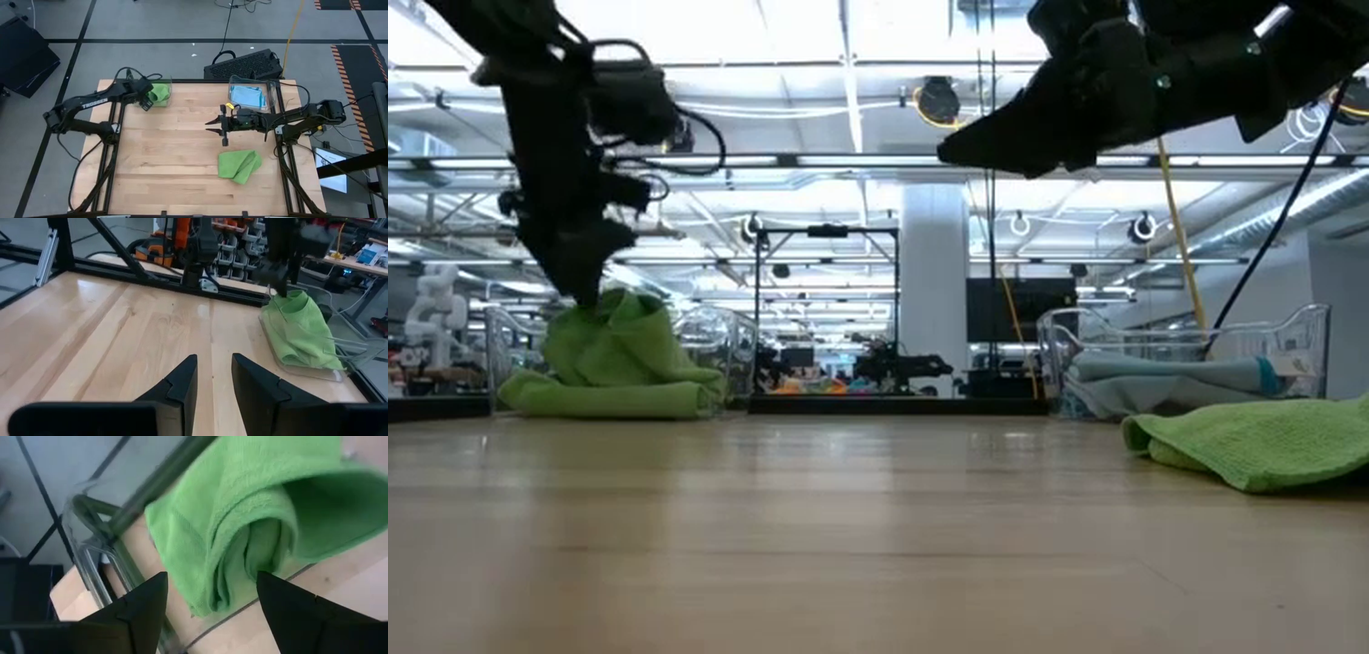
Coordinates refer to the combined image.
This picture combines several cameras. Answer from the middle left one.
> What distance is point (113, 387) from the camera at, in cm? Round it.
Around 29 centimeters.
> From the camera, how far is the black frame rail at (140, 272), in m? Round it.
0.56 meters from the camera.
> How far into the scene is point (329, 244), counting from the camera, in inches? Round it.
It's about 13 inches away.
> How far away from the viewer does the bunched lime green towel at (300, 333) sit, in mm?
I'd estimate 388 millimeters.
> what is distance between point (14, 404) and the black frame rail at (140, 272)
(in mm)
Just about 411 millimeters.
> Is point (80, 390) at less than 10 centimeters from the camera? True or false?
False
